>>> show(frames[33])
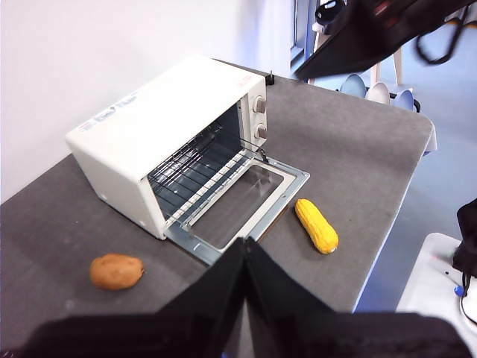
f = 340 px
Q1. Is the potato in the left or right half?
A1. Left

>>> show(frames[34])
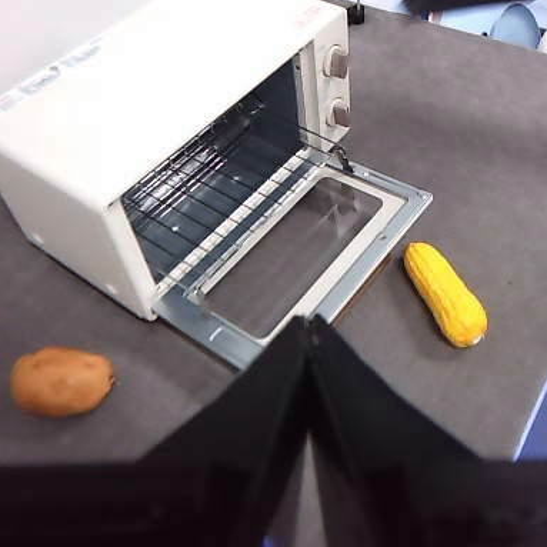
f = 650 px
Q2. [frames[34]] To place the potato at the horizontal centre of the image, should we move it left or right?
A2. Right

